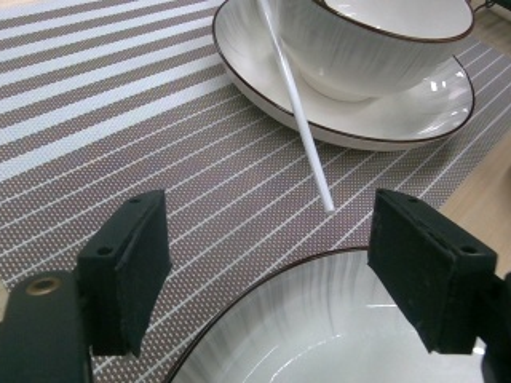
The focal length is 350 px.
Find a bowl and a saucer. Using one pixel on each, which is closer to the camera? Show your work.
Bowl: pixel (364, 45), depth ≈ 17.4 cm
Saucer: pixel (400, 122), depth ≈ 23.5 cm
Compare the depths: 17.4 < 23.5
Answer: bowl
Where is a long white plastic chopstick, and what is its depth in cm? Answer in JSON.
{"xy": [326, 203], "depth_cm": 14.7}
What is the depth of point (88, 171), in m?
0.18
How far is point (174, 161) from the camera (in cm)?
19.2
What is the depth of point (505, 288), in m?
0.06
